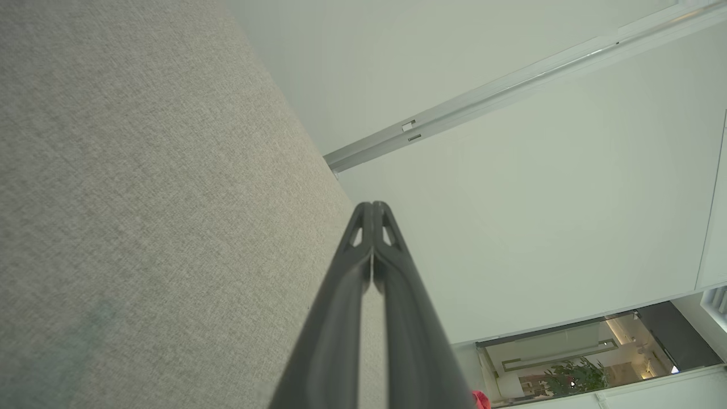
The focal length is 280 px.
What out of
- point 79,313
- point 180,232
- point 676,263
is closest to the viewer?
point 79,313

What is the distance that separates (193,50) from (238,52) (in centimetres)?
8.1

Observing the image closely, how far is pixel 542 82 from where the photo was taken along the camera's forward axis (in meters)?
0.619

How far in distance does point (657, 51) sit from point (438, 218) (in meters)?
0.635

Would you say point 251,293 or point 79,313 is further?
point 251,293

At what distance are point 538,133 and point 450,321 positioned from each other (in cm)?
80.5

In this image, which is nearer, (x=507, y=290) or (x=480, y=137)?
(x=480, y=137)

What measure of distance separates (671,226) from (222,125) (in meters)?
1.181

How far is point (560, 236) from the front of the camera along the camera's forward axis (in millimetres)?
860

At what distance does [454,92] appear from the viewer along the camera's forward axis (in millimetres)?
657

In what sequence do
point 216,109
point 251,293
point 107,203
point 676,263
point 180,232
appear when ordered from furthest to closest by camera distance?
1. point 676,263
2. point 216,109
3. point 251,293
4. point 180,232
5. point 107,203

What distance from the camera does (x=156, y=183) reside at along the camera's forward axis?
0.169 meters

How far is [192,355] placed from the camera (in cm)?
15.6

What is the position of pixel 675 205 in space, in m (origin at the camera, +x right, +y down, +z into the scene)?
(0.893, 0.036, 0.759)

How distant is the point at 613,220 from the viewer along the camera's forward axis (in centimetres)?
81.2

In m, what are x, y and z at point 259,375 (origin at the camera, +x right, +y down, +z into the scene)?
(-0.074, 0.129, 0.190)

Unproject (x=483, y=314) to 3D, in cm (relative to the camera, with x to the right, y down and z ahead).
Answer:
(46.7, 47.9, 108.5)

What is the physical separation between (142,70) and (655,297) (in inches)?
58.32

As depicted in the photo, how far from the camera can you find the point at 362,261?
7.6 centimetres

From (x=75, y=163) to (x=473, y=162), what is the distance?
768mm

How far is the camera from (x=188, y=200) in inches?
7.29

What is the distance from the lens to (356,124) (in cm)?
71.6

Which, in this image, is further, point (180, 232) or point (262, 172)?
point (262, 172)
